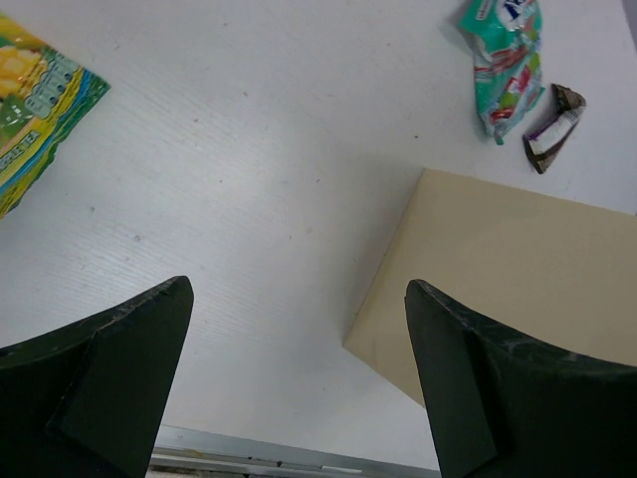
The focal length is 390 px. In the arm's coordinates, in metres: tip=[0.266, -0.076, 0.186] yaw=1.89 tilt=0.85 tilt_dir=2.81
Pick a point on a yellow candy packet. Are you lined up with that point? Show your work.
Yellow candy packet: pixel (47, 92)
Going straight down, the gripper lands at: (173, 218)
Offset right in the image ≈ -0.068 m
Offset up in the image ≈ 0.081 m
Image right, in the arm's axes = (cos(yaw), sin(yaw)) = (cos(1.89), sin(1.89)) = (-0.314, 0.949)
Image up, in the arm's axes = (-sin(yaw), cos(yaw)) = (-0.949, -0.314)
Move = offset right * image right + offset up * image up = -0.068 * (-0.314, 0.949) + 0.081 * (-0.949, -0.314) = (-0.056, -0.090) m
New position = tip + move = (0.266, -0.076) + (-0.056, -0.090) = (0.210, -0.166) m
Distance to move = sqrt((-0.056)^2 + (-0.090)^2) = 0.106 m
Lined up (within 0.02 m)? 0.106 >= 0.02, so no
